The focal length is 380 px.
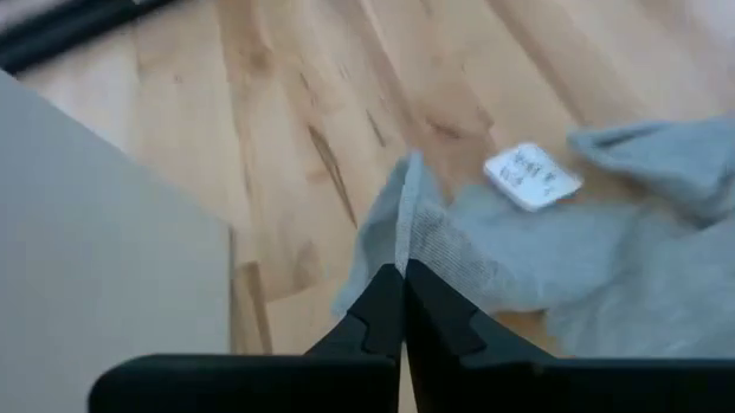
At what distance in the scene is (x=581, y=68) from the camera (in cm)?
25.8

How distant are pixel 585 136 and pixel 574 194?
1.27 inches

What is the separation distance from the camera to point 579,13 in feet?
0.912

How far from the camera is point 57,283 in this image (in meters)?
0.130

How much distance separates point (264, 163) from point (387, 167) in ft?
0.314

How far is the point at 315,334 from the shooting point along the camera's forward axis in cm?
22.5

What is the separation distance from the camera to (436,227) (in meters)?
0.137

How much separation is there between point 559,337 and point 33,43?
57.1 centimetres

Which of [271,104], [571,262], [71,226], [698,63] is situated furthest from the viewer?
[271,104]

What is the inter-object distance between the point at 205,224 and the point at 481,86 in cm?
20.7

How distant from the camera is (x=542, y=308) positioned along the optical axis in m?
0.193

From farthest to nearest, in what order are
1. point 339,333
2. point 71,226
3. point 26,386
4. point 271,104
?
point 271,104 > point 71,226 > point 26,386 > point 339,333

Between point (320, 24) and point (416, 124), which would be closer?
point (416, 124)

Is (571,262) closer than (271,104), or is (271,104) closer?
(571,262)

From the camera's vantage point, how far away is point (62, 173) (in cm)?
14.4

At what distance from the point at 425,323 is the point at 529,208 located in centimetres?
15.8

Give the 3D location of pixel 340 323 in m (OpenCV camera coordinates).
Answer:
(-0.005, 0.021, 0.068)

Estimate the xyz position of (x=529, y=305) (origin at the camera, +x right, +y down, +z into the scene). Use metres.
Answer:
(0.081, 0.050, 0.190)

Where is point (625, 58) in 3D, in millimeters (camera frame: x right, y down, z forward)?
(171, -98, 252)

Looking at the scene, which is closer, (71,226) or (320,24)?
(71,226)

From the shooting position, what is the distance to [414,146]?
10.40 inches

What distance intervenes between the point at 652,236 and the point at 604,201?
0.029 metres

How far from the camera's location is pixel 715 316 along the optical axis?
17.1cm
